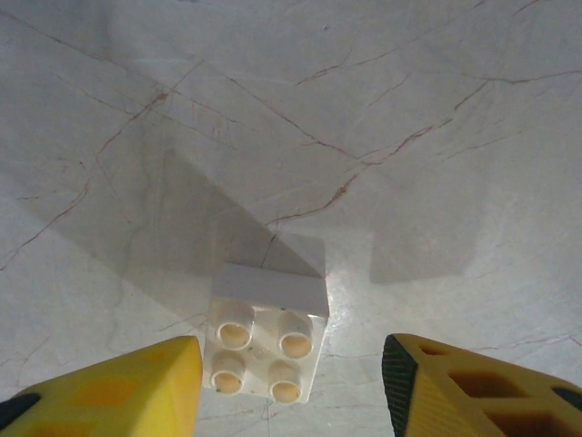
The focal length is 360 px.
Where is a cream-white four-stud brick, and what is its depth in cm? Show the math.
Position in the image: (264, 337)
Edges: (254, 394), (275, 271)
Size in pixels = sqrt((275 - 254)^2 + (394 - 271)^2) = 125 px
True size: about 3.5 cm
Distance = focal length * true size / size in pixels = 360 * 3.5 / 125 = 10.1 cm
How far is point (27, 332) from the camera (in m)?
0.12
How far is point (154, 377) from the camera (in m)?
0.07
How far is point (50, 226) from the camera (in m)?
0.11
